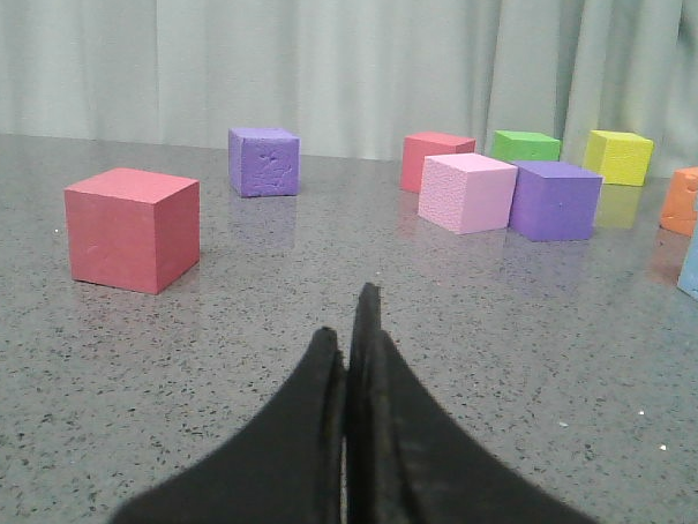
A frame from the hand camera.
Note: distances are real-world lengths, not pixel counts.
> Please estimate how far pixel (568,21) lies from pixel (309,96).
I'd say 35.1cm.
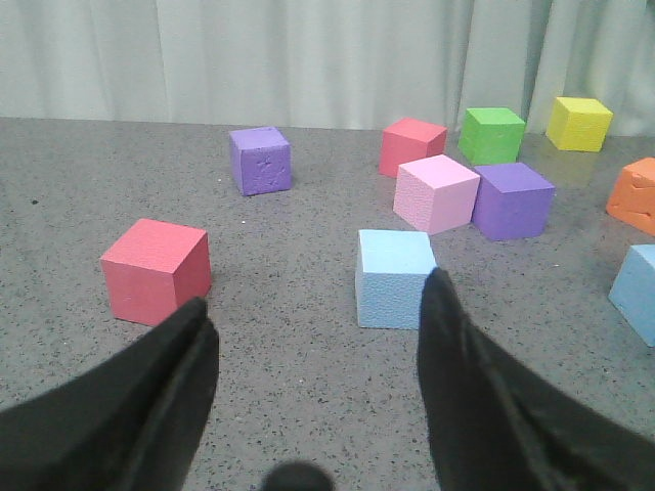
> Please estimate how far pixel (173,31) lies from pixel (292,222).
I'd say 35.9cm.
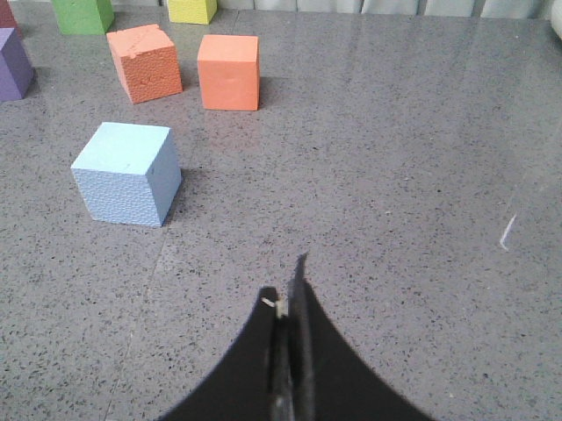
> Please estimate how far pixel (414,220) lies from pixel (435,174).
I'd say 7.0cm.
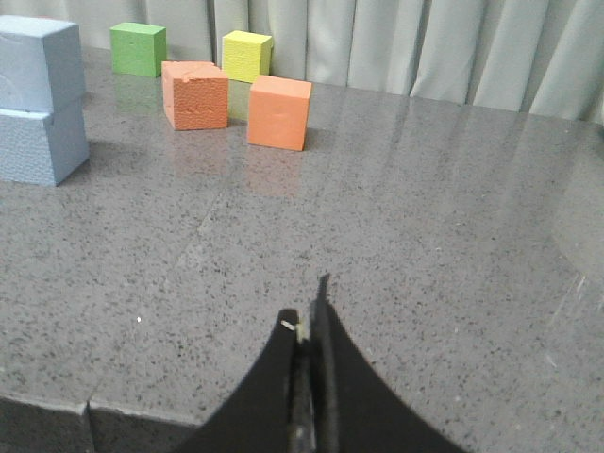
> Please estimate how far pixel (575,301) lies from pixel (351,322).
I'd say 16.9cm.
